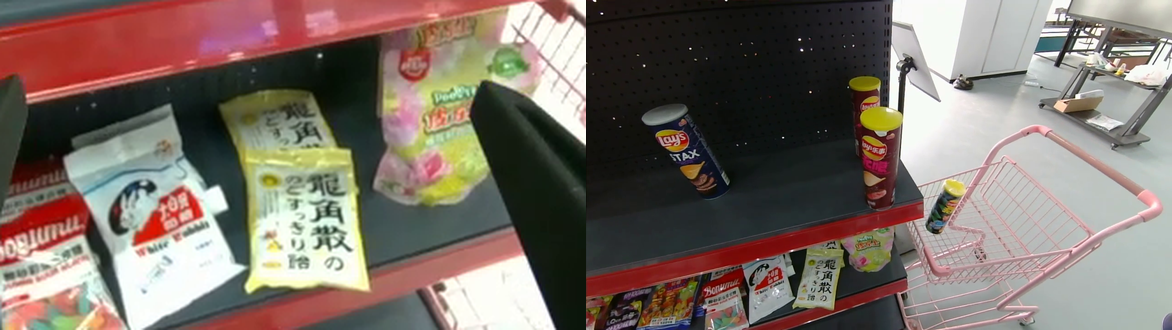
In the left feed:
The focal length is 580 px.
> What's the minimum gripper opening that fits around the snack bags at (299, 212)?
12.6 centimeters
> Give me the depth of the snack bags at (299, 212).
66.9 centimeters
